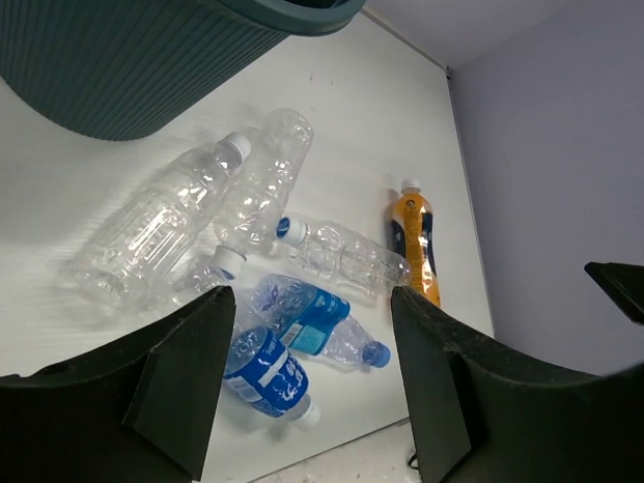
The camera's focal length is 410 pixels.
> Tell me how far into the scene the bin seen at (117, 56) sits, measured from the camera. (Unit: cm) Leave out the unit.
25.1
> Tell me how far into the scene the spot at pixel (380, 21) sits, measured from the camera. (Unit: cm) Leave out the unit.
79.7
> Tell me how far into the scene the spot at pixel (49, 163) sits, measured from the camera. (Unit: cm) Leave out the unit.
33.6
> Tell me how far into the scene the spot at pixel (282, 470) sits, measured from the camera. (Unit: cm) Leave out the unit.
42.7
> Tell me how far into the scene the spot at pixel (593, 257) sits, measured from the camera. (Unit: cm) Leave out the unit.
76.7
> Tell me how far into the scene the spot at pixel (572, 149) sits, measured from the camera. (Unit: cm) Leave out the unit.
80.5
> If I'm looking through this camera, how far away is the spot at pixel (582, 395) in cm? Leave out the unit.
4.2
